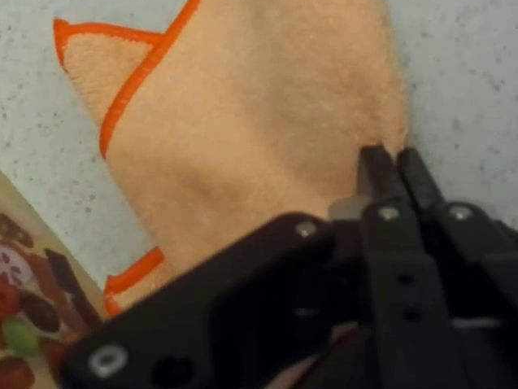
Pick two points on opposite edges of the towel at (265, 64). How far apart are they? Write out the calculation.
Real size ≈ 11.3 cm
Edge pixels: (86, 106), (391, 36)
Size in the image = √((391 - 86)² + (106 - 36)²) = 313 px
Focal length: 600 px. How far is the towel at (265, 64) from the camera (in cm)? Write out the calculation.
Depth = focal length · real size / size in the image = 600 · 11.3 / 313 = 21.7 cm
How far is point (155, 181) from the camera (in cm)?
21.4
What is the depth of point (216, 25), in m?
0.210
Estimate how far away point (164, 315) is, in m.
0.096
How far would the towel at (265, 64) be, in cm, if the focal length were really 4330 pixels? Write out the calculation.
Depth = focal length · real size / size in the image = 4330 · 11.3 / 313 = 156.3 cm
